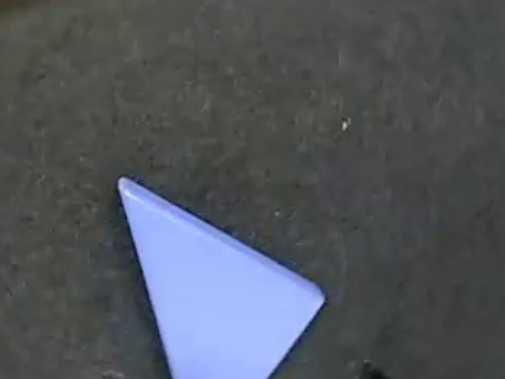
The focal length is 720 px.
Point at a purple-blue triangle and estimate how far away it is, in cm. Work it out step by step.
Location: (219, 314)
Edge pixels: (154, 322), (308, 279)
Apparent size = sqrt((308 - 154)^2 + (322 - 279)^2) = 160 px
Actual size: about 3.5 cm
Distance = focal length * actual size / apparent size = 720 * 3.5 / 160 = 15.8 cm
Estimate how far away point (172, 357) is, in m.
0.160
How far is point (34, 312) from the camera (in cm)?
15.5
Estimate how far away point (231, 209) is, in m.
0.150
